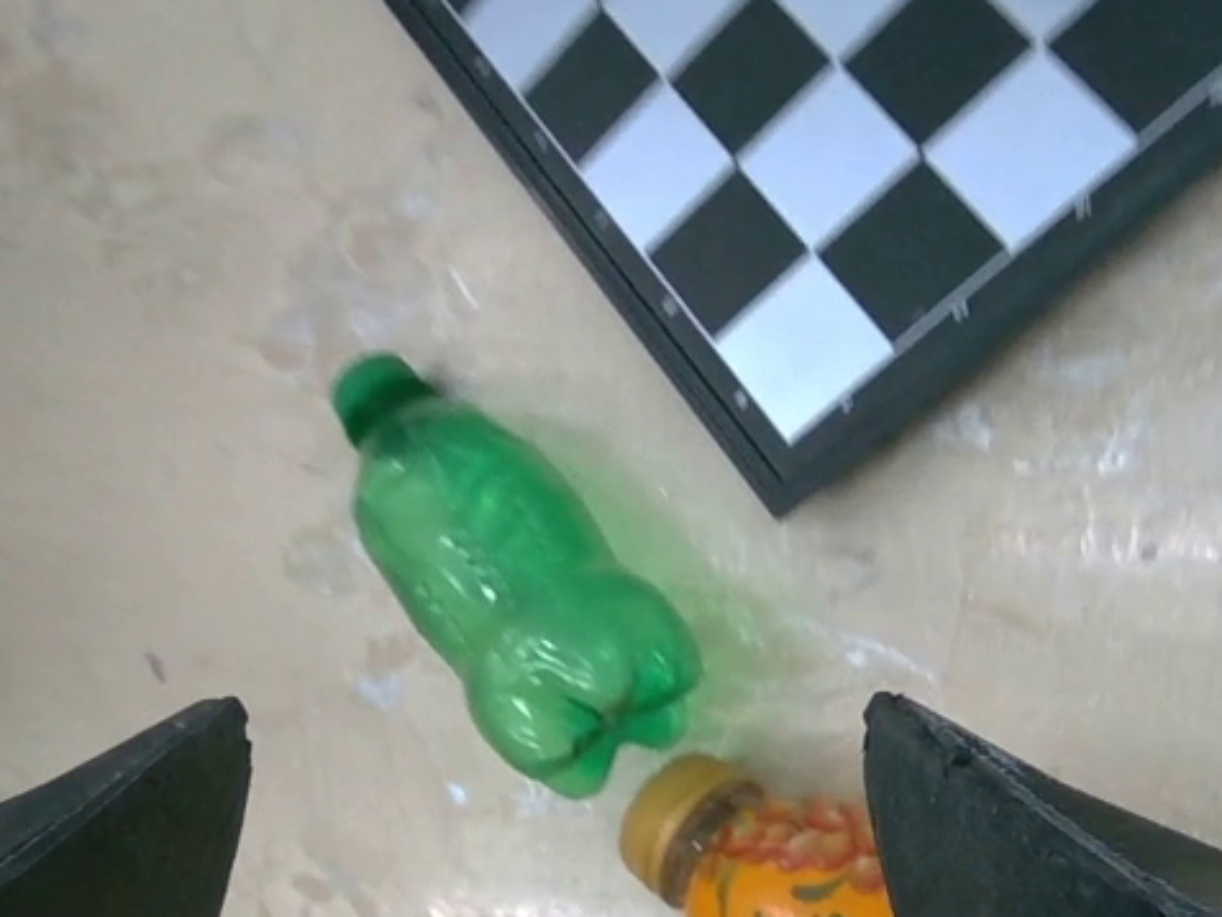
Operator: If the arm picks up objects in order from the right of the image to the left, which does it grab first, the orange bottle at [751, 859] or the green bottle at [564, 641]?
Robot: The orange bottle.
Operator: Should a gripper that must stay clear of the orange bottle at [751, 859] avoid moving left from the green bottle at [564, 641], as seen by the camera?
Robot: No.
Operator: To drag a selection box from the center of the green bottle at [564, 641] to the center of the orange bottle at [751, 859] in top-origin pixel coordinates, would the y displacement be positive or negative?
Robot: Positive.
